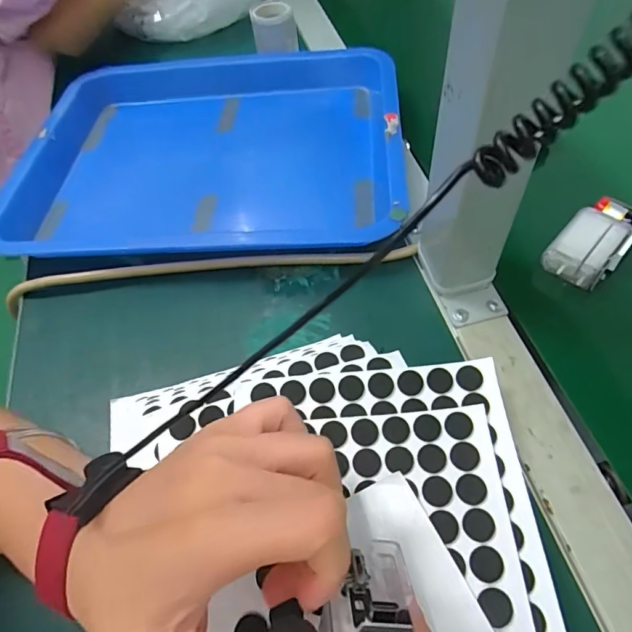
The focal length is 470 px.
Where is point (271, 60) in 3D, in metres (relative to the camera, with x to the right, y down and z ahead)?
(-0.044, -0.259, 0.475)

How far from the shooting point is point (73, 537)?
0.178 metres

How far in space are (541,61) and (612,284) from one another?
0.648 m

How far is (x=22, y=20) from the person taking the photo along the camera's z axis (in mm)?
474

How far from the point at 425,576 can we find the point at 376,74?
0.444 m

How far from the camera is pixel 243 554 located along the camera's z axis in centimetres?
14.2

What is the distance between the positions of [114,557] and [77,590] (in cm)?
2.3

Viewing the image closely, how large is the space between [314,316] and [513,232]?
60.4 centimetres

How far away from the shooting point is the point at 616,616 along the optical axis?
0.697ft

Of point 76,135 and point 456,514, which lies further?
point 76,135

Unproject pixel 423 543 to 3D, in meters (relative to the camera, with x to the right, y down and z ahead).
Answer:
(0.051, 0.107, 0.217)

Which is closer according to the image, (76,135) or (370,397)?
(370,397)

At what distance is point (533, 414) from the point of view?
10.69 inches

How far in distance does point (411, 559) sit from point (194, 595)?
11.0cm

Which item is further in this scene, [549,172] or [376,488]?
[549,172]

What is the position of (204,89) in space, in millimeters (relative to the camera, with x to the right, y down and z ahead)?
(-115, -236, 490)

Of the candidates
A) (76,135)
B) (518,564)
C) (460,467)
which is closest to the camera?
(518,564)

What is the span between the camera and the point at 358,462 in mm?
245

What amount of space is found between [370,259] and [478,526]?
0.196 metres

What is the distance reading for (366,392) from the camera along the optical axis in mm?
266

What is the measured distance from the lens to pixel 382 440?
0.824 feet

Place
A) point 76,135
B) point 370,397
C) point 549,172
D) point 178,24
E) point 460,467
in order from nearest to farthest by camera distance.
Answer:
point 460,467 < point 370,397 < point 76,135 < point 178,24 < point 549,172

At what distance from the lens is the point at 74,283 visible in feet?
1.189
